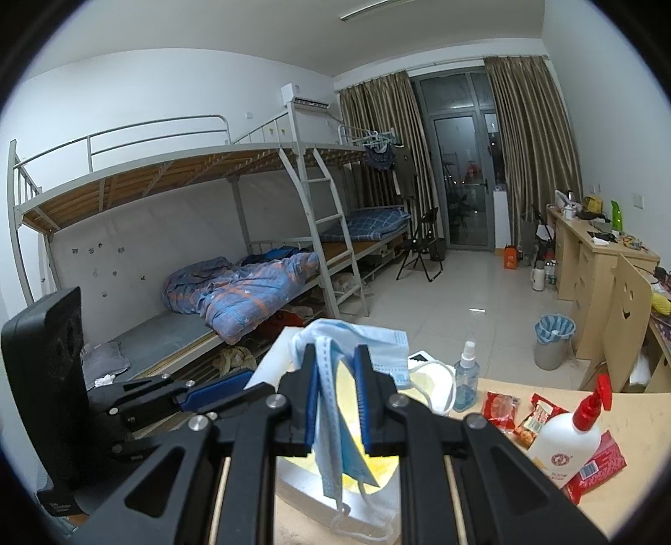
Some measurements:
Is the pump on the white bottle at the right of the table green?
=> No, the pump on the white bottle is red.
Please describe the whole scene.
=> This is a dorm-style room with metal bunk beds along the left wall, wooden desks on the right, and a glass door flanked by curtains at the far end. In the foreground, a black gripper is at a light wooden table that holds bottles and small packets. Rumpled bedding lies on the lower bunks, and the floor is pale and shiny.
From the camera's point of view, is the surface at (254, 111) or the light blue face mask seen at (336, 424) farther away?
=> The surface at (254, 111).
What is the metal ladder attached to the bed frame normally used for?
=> Climbing to the upper bunk
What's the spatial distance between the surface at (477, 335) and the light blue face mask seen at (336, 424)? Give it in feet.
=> Around 6.0 ft.
